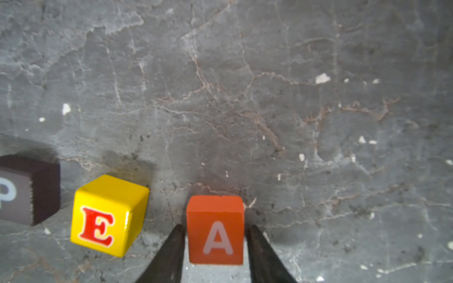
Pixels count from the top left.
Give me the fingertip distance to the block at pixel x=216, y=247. The block at pixel x=216, y=247 is 1.4 cm away.
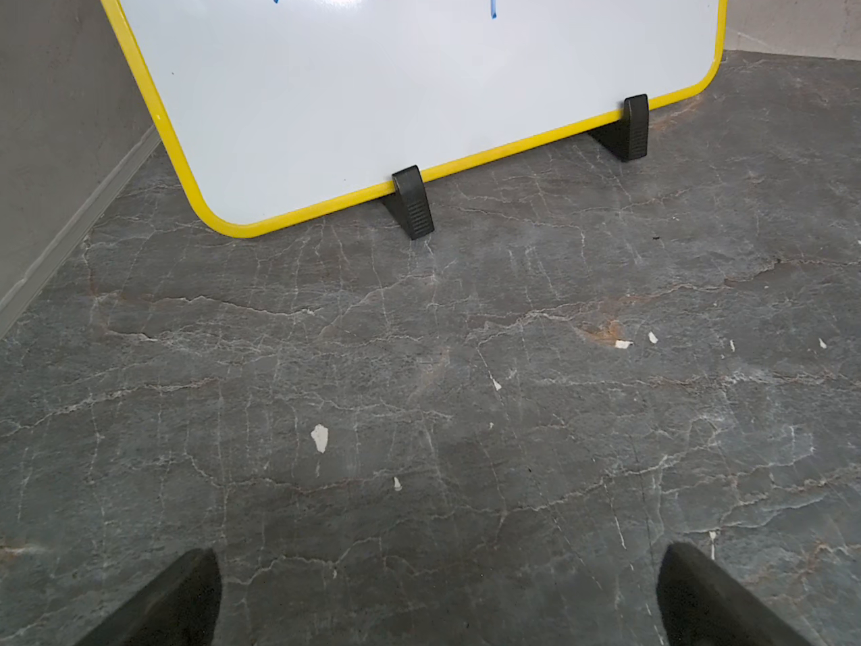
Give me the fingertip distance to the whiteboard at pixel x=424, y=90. The whiteboard at pixel x=424, y=90 is 19.0 cm away.
